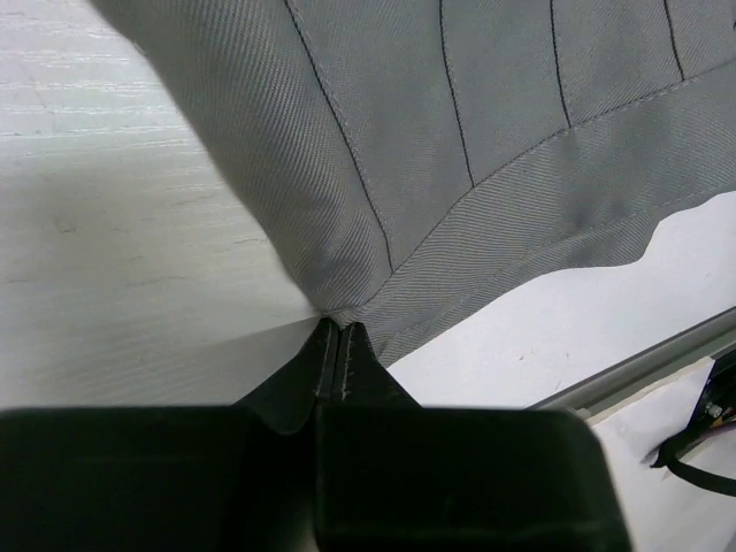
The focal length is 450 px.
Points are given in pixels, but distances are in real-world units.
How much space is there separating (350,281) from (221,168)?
52mm

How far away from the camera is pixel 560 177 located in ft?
0.581

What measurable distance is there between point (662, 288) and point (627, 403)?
81 millimetres

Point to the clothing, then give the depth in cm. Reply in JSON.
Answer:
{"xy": [460, 138], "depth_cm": 15.0}

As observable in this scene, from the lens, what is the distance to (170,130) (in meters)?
0.103

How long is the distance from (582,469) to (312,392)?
0.061 meters

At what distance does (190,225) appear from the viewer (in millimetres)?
114

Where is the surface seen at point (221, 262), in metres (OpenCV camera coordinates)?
(-0.037, -0.005, 0.121)

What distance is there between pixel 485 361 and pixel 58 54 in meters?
0.181

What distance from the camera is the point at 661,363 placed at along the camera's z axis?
30.7 cm

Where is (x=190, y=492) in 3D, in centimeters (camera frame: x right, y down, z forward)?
(-1.2, 1.5, 3.1)

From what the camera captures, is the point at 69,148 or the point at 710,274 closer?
the point at 69,148

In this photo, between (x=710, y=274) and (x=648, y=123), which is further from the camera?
(x=710, y=274)

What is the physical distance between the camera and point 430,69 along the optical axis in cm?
13.4

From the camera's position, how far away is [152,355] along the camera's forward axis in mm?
122

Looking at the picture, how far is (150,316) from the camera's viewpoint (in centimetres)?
11.7

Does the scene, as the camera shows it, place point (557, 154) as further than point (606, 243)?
No

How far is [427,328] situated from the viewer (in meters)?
0.172
